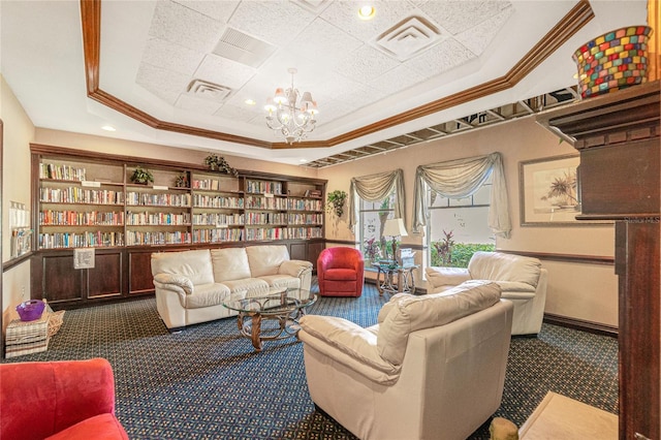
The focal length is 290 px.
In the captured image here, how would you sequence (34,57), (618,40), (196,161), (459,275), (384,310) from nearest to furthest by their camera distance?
(618,40) < (384,310) < (34,57) < (459,275) < (196,161)

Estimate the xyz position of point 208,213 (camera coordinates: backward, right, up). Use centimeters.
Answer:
(-599, -251, 14)

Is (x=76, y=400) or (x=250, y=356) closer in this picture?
(x=76, y=400)

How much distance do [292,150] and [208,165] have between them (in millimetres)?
1707

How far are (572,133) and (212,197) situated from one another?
236 inches

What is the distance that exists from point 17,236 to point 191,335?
7.44ft

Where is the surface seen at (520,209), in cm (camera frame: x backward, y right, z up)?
(-414, 268, 15)

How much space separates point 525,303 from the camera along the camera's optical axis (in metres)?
3.19

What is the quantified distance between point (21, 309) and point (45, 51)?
2.53 meters

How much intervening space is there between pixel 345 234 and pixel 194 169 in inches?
140

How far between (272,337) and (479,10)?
12.0 ft

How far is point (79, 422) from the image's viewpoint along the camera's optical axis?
4.04ft

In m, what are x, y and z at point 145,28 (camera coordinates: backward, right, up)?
(-2.55, -1.62, 1.67)

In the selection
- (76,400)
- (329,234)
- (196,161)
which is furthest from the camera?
(329,234)

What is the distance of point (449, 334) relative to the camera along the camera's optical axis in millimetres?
1453

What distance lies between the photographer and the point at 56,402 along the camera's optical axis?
1.21 meters

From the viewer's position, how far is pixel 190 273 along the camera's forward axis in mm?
3982

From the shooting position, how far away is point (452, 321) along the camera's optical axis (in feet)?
5.08

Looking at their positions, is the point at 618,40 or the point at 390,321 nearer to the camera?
the point at 618,40

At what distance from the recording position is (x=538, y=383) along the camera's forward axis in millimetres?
2357

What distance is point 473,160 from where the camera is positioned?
458cm

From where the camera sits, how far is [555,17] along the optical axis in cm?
228

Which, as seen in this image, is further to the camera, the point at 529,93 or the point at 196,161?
the point at 196,161
